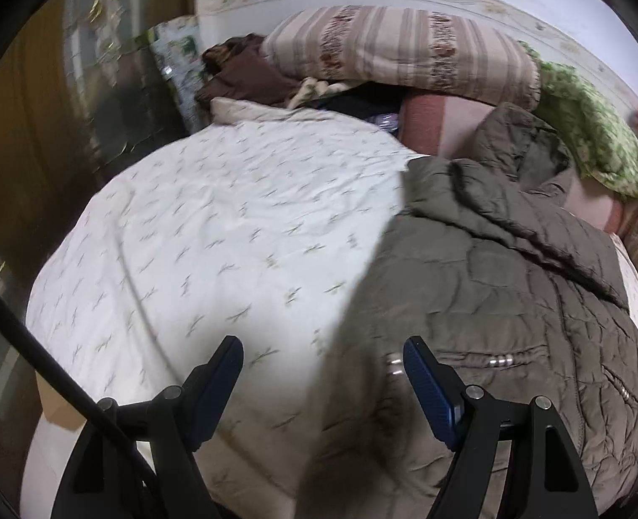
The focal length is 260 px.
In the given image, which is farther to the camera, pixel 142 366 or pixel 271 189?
pixel 271 189

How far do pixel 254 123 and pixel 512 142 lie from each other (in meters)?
0.62

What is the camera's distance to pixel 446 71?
1.449 feet

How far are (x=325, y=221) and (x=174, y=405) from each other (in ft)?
0.97

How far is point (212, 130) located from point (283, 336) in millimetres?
596

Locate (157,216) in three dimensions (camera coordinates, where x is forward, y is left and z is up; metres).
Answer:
(0.340, 0.248, 0.069)

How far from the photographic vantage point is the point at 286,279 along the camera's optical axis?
264 mm

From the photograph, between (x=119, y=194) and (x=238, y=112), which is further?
(x=238, y=112)

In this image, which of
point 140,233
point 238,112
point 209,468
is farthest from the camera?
point 238,112

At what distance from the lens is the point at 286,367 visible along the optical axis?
196 millimetres

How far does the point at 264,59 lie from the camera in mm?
546

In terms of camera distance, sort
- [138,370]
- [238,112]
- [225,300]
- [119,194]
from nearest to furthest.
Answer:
[138,370] < [225,300] < [119,194] < [238,112]

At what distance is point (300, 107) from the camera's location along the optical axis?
23.97 inches

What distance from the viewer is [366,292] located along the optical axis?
0.718 ft

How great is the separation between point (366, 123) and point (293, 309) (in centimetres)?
54.3

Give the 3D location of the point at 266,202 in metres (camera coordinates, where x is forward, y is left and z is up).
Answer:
(0.364, 0.076, 0.083)

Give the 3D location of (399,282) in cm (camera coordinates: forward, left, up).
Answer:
(21.9, -7.0, -1.9)

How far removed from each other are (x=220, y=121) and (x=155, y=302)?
559mm

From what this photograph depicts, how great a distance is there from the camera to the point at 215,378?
7.9 centimetres

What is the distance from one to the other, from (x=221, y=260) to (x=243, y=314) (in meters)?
0.08

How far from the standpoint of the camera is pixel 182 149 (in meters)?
0.50

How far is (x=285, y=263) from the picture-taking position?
27.9 centimetres

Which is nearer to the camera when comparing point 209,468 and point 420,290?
point 209,468
